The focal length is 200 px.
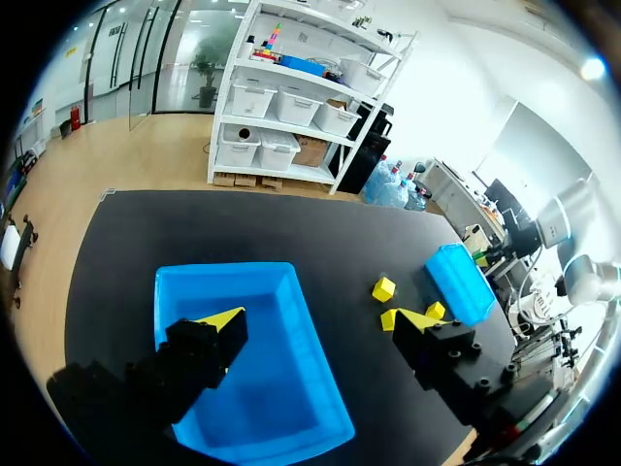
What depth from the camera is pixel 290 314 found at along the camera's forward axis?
0.814 feet

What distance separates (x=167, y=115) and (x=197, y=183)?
184.8 centimetres

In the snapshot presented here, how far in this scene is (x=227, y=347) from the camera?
80mm

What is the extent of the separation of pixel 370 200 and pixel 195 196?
1821 millimetres

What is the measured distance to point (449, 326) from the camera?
0.069 m

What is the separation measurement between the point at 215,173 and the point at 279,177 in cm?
52.3

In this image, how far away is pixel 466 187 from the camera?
207.8 centimetres

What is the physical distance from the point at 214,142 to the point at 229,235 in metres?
1.215

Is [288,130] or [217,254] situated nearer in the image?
[217,254]

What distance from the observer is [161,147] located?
4.689 ft

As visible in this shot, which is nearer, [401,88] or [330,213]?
[330,213]

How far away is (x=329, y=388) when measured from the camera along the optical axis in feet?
0.565

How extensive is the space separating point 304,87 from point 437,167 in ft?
8.252

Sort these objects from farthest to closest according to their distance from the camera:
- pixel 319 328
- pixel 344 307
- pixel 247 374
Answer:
1. pixel 344 307
2. pixel 319 328
3. pixel 247 374

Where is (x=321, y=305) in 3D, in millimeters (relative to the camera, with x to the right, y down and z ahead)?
(3, 108, 311)

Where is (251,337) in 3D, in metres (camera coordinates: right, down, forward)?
(-0.089, 0.131, 0.235)

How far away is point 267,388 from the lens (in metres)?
0.197

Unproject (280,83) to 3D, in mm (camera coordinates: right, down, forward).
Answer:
(-320, -1259, 1312)

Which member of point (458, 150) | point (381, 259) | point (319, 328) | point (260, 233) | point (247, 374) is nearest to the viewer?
point (247, 374)

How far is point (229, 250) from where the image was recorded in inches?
12.17

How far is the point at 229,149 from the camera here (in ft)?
4.116

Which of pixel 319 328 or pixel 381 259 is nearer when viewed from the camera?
pixel 319 328

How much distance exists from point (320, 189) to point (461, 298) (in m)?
1.659
